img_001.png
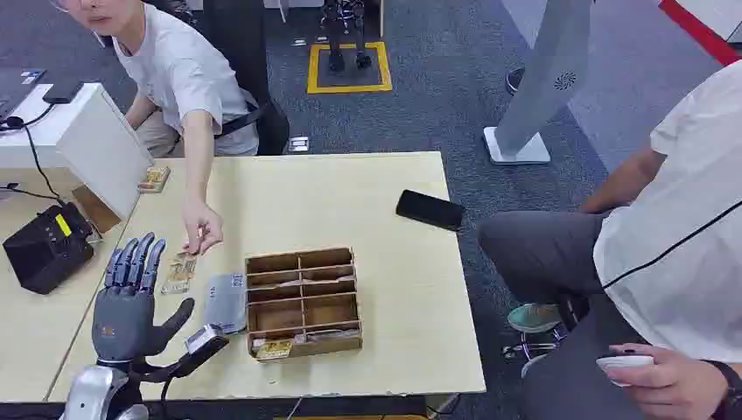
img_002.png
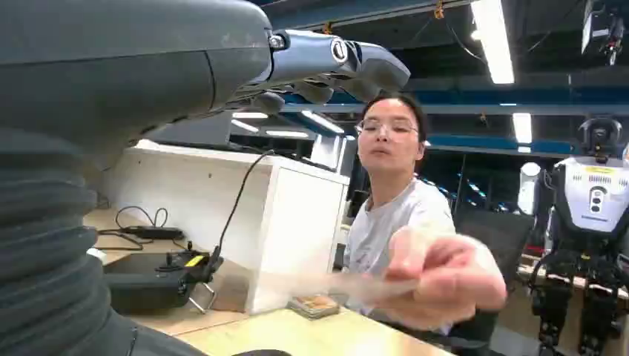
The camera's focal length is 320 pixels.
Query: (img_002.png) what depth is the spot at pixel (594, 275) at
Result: 1.39 m from the camera.
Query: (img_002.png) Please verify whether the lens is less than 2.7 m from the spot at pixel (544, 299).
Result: yes
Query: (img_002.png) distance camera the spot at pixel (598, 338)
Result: Maybe 1.39 m.
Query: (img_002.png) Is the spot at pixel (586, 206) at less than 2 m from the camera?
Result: yes
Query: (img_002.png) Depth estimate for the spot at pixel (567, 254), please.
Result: Roughly 1.45 m from the viewpoint.
